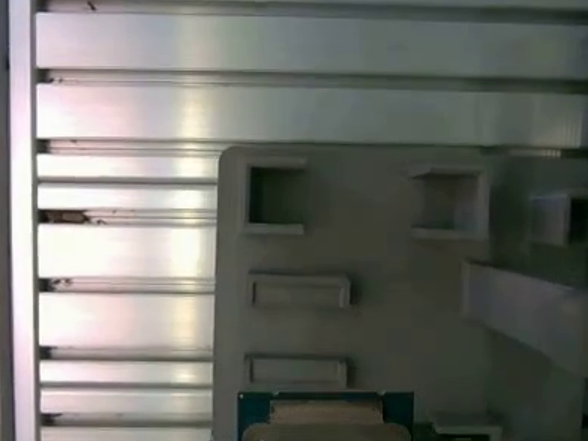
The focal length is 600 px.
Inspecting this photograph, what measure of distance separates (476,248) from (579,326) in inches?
5.47

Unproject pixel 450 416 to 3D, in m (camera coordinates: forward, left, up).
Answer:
(0.335, -0.090, -0.112)

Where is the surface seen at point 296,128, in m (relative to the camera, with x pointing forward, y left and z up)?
(0.341, -0.001, 0.052)

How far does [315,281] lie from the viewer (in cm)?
32.5

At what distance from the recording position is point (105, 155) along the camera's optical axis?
0.339 m

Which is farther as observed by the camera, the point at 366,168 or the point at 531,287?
the point at 366,168

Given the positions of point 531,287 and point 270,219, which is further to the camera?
point 270,219

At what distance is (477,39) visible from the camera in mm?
343

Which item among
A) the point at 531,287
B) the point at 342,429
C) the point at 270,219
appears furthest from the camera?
the point at 270,219

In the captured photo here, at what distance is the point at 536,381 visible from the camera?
34.4 centimetres

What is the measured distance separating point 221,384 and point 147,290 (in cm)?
6.9

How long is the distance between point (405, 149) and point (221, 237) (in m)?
0.118

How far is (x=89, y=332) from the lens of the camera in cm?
34.1

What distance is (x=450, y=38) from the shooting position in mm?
343

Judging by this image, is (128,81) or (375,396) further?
(128,81)

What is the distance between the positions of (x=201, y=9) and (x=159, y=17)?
0.024 metres

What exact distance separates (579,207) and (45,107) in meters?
0.300

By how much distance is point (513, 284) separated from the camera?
0.272 metres

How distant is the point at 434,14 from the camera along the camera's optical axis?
343 mm

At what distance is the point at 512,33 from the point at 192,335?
0.832ft

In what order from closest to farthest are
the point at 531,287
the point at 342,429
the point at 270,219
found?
the point at 342,429, the point at 531,287, the point at 270,219

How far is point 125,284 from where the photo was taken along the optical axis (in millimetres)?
342

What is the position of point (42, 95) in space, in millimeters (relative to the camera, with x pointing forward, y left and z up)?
(336, 142, 71)
